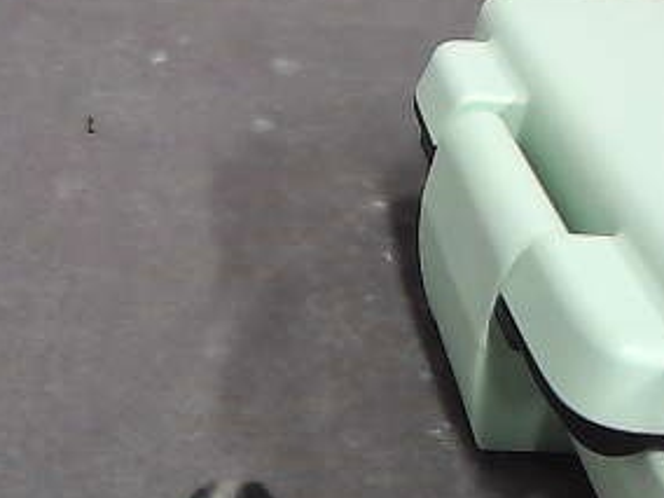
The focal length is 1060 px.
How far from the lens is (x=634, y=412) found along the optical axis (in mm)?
229

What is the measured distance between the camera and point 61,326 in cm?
33.0

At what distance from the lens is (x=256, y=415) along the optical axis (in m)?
0.309

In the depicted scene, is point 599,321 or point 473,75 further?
point 473,75

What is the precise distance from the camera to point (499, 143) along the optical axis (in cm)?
31.3

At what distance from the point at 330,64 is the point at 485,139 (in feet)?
0.778

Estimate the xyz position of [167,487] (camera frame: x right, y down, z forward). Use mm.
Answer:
(-44, 64, 280)

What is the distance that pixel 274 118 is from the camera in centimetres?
47.9

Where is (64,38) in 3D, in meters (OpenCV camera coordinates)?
(-0.134, -0.106, 0.525)

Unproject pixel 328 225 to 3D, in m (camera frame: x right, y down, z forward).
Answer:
(-0.001, -0.009, 0.405)

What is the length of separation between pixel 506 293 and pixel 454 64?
109mm

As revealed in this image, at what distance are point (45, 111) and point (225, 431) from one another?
0.211m

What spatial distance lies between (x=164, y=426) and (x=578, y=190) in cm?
13.0

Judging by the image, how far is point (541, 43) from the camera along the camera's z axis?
0.348 meters

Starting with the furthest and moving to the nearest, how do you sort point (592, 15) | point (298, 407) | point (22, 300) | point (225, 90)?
point (225, 90) → point (592, 15) → point (22, 300) → point (298, 407)

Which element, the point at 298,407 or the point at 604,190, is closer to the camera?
the point at 604,190

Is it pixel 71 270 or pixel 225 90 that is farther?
pixel 225 90

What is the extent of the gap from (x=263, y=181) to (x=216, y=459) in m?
0.162

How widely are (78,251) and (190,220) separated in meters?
0.047

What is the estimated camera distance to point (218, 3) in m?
0.596

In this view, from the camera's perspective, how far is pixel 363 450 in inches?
11.96

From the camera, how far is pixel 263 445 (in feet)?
0.980

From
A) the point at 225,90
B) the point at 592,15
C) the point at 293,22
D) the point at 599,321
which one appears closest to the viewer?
the point at 599,321
